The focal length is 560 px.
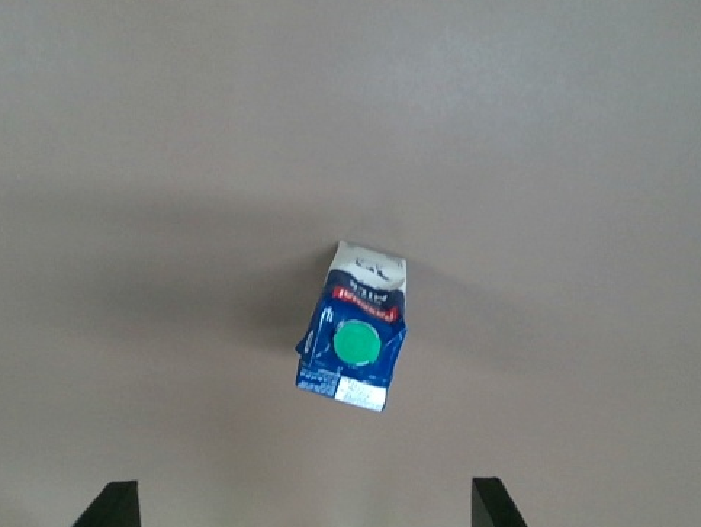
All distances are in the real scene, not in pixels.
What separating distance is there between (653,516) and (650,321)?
0.25 metres

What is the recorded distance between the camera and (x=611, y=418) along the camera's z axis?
64.3 cm

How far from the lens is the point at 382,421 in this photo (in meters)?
0.65

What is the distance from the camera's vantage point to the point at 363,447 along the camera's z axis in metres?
0.66

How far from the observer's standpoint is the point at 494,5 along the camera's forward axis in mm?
548

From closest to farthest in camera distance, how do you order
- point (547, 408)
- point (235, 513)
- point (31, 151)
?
point (31, 151)
point (547, 408)
point (235, 513)

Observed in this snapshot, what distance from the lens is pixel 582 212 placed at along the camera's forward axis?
591 millimetres

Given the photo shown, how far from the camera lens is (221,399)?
653 millimetres

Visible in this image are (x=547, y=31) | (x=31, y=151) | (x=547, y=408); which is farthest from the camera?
(x=547, y=408)

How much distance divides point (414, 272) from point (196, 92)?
0.29 meters

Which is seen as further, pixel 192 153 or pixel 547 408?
pixel 547 408

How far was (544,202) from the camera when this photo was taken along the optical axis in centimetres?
59.0

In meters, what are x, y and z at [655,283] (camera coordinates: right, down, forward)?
(0.328, 0.022, 0.605)

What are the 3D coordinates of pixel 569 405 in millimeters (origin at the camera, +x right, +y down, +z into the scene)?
(252, 164, 640)

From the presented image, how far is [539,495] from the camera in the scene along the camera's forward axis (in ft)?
2.19

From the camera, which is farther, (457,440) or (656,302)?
(457,440)

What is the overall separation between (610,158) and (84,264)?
57.3cm

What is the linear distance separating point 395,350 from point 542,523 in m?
0.41

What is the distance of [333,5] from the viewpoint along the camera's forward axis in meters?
0.55

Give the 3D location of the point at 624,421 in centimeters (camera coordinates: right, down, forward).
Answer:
(31.7, 18.3, 64.3)

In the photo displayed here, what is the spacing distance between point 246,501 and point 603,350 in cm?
46.1

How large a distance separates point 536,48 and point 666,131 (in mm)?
157

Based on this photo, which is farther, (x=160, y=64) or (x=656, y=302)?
(x=656, y=302)
